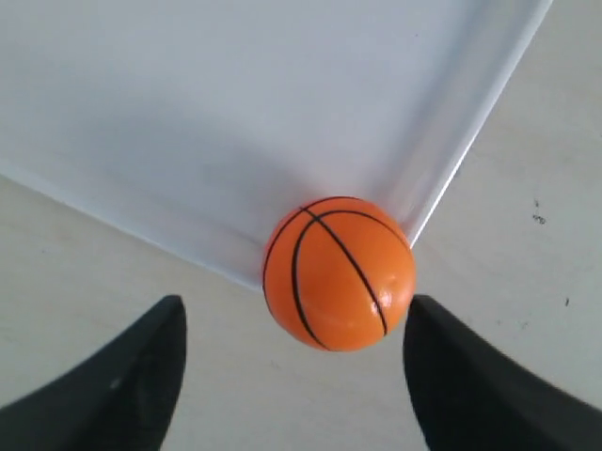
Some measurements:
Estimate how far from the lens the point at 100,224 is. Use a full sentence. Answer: The estimated depth of the point at 100,224 from the camera is 21.2cm.
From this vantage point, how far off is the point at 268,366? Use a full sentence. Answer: The distance from the camera to the point at 268,366 is 22.7cm.
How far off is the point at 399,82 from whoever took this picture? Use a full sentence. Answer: From where the picture was taken, the point at 399,82 is about 20.2cm away.
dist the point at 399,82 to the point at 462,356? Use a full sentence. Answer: Taking depth into account, the point at 399,82 and the point at 462,356 are 14.1cm apart.
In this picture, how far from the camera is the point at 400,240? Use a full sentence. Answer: The point at 400,240 is at a depth of 16.6cm.
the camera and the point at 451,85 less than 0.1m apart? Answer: No.
